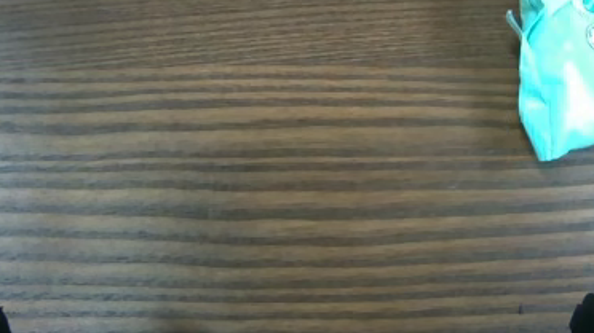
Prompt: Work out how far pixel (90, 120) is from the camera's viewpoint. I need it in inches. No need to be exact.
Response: 7 inches

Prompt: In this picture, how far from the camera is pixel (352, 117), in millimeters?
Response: 183 millimeters

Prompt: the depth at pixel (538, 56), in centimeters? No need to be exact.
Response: 17 centimeters

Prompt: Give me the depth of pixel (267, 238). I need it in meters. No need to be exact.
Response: 0.17 meters

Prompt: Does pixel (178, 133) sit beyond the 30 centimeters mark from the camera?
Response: no

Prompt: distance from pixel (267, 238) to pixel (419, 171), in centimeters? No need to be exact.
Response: 6 centimeters

